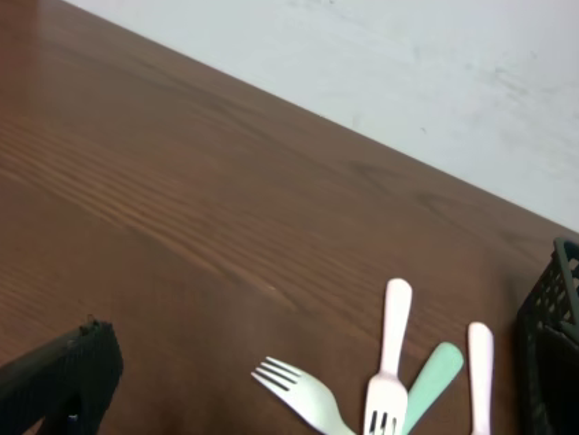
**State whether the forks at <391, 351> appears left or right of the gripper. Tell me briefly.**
Easy: right.

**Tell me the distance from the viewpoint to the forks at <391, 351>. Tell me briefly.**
Roughly 33.3 centimeters.

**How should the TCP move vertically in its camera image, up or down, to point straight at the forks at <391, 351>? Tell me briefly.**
Nudge it down.

